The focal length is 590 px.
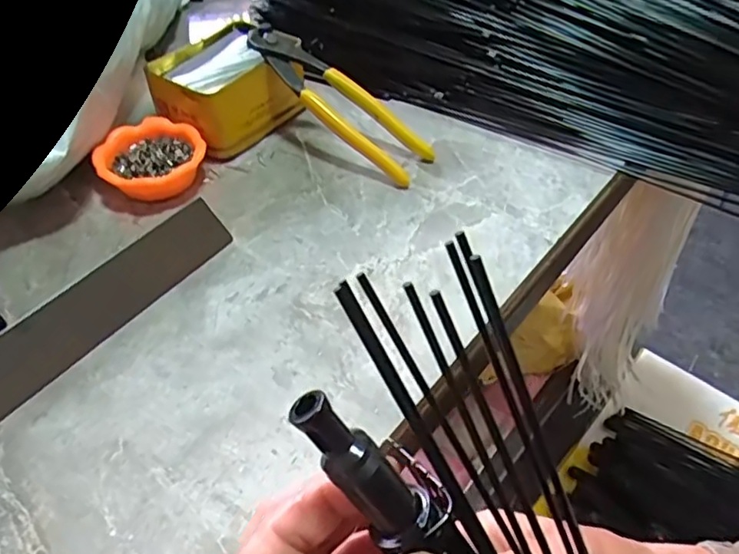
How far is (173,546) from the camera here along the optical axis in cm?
26.9

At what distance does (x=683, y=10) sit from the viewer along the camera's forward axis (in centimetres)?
55.6

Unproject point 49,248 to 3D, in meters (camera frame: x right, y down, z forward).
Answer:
(-0.218, -0.020, 0.404)

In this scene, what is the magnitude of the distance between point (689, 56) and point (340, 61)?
1.014 ft

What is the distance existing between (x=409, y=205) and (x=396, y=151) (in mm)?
74

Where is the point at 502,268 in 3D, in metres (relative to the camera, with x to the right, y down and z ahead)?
(0.087, -0.005, 0.388)

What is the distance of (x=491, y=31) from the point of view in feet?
1.805

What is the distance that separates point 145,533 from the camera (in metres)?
0.273

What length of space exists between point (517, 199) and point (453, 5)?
23.6 centimetres

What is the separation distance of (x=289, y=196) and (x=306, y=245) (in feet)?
0.181

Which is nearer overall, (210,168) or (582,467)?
(210,168)

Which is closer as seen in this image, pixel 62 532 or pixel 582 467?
pixel 62 532

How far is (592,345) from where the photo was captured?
0.989 metres

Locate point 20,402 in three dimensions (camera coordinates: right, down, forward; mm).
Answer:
(-190, 68, 324)

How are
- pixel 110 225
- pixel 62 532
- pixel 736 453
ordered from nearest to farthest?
pixel 62 532 < pixel 110 225 < pixel 736 453

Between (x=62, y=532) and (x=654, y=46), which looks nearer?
(x=62, y=532)

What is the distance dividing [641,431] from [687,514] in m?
0.189

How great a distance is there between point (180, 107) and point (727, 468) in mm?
1171

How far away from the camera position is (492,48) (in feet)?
1.772

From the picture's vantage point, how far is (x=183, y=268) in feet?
1.244

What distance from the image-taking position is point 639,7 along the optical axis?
553 mm

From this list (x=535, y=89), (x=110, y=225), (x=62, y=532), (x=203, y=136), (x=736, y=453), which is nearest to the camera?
(x=62, y=532)

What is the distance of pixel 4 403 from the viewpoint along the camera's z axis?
320mm
